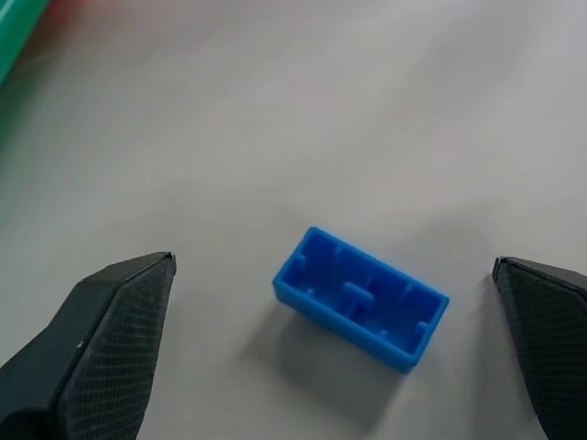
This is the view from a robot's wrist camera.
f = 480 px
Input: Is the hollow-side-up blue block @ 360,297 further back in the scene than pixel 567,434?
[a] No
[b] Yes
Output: [b]
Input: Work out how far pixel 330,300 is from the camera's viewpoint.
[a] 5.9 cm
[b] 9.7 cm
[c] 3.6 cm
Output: [b]
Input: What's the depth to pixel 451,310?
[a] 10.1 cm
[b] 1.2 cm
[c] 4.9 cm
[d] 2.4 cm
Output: [a]
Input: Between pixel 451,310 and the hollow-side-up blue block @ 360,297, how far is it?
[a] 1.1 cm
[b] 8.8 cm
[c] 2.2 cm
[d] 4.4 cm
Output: [c]
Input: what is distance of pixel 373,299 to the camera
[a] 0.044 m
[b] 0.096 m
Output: [b]
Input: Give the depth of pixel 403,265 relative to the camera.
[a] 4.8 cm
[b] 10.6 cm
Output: [b]
